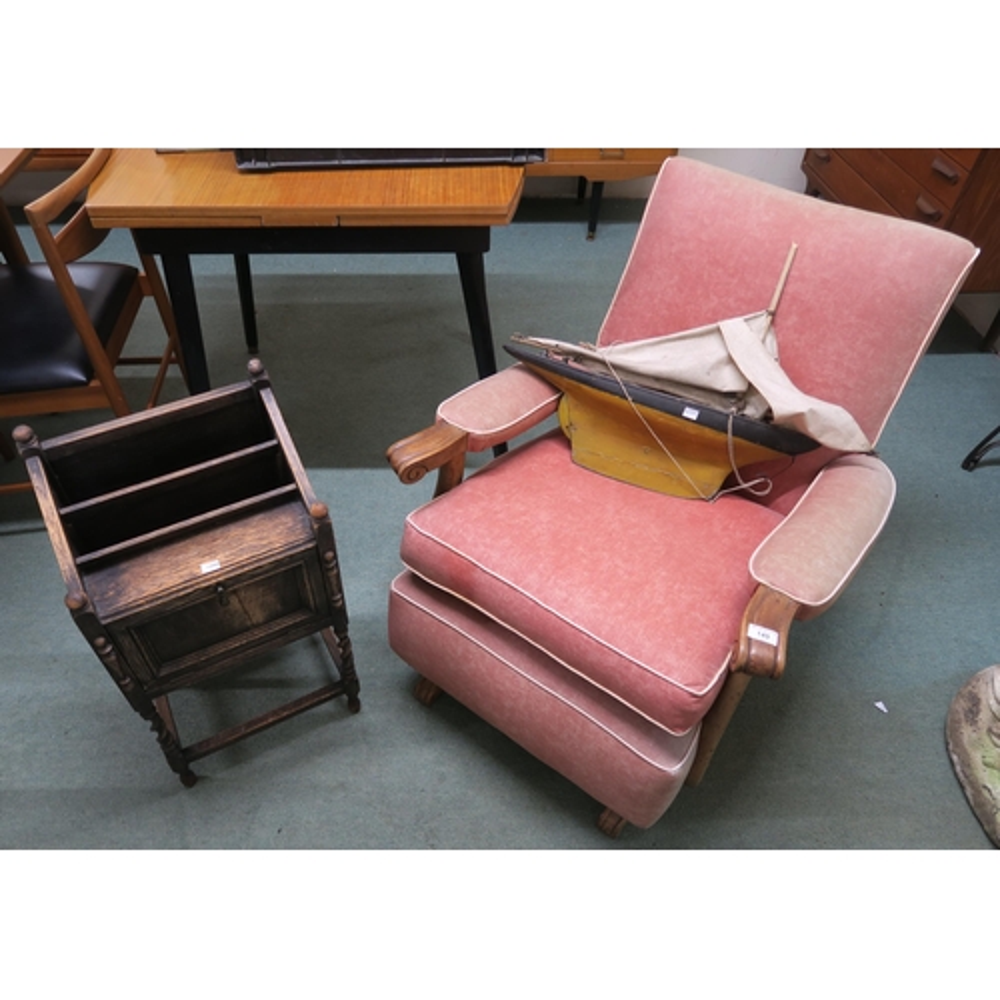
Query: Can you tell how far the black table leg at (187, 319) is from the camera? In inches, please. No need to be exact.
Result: Its depth is about 79 in.
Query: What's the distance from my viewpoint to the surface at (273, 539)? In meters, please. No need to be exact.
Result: Roughly 1.50 m from the viewpoint.
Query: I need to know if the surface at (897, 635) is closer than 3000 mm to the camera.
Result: yes
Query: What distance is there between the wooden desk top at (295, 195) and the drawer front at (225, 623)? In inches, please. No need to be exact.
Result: It comes to 33 in.
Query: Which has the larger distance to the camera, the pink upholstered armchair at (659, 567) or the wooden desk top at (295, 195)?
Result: The wooden desk top is farther.
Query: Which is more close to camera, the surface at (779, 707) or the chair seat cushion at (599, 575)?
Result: I'd say the chair seat cushion at (599, 575).
